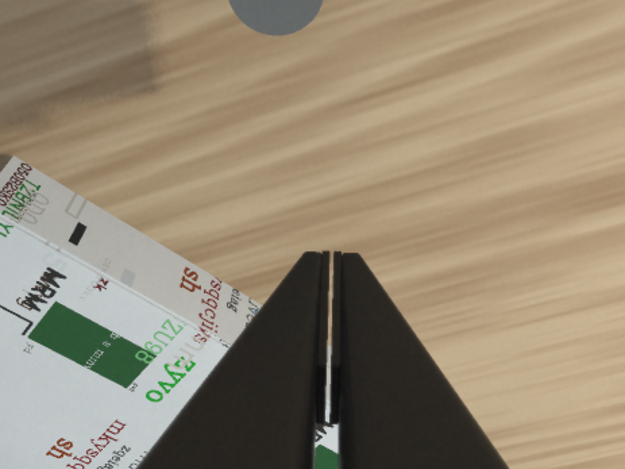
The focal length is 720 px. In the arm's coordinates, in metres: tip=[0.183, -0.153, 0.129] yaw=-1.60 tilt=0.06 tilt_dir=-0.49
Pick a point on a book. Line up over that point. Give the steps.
Book: pixel (58, 356)
Going straight down, the gripper lands at: (328, 102)
Error right in the picture: about -0.090 m
Error up in the picture: about -0.081 m
Picture right, in the arm's axes = (cos(yaw), sin(yaw)) = (cos(-1.60), sin(-1.60)) = (-0.029, -1.000)
Picture up, in the arm's axes = (-sin(yaw), cos(yaw)) = (1.000, -0.029)
Move = error right * picture right + error up * picture up = -0.090 * (-0.029, -1.000) + (-0.081) * (1.000, -0.029) = (-0.078, 0.092) m
Goal = tip + move = (0.183, -0.153) + (-0.078, 0.092) = (0.105, -0.061) m
Length of the move = sqrt((-0.078)^2 + 0.092^2) = 0.121 m
Already lined up (within 0.02 m)? 0.121 >= 0.02, so no
